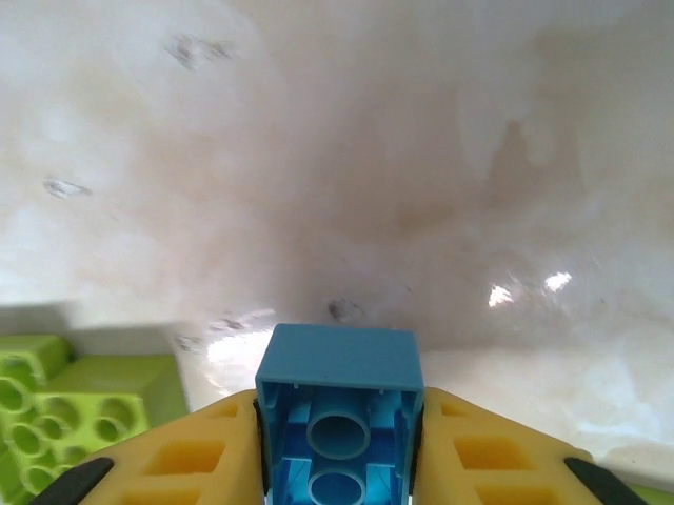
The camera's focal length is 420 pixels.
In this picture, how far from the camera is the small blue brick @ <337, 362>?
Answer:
That's 0.083 m.
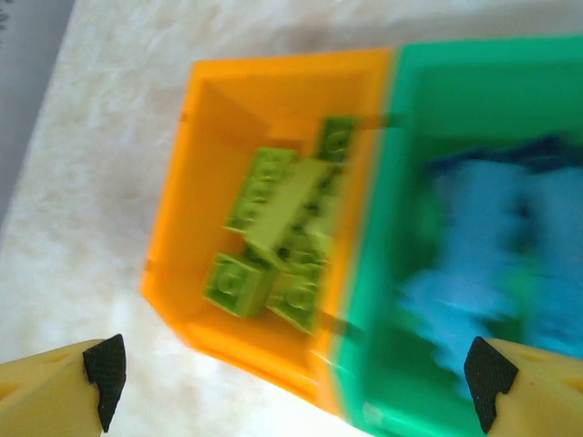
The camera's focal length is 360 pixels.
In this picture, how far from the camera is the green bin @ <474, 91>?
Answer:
That's 0.162 m.
